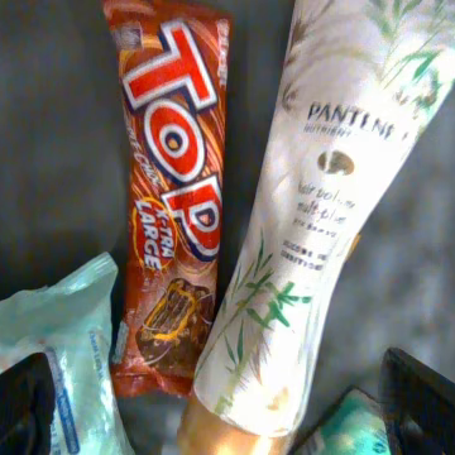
<question>If the Pantene tube near (378, 56) started tipping sideways toward the teal packet near (49, 321), which side of the Pantene tube near (378, 56), left or right as the camera sees it, would need a brace?</question>
<answer>left</answer>
<question>Which way, right or left in the camera's view, would the Pantene tube near (378, 56) move if kicked on the side turned away from the teal packet near (49, 321)?</question>
<answer>left</answer>
<question>In top-left-origin pixel coordinates, would checking whether the y of the teal packet near (49, 321) is below the y of the wrapper near (171, 36) numerically return true?</question>
<answer>no</answer>
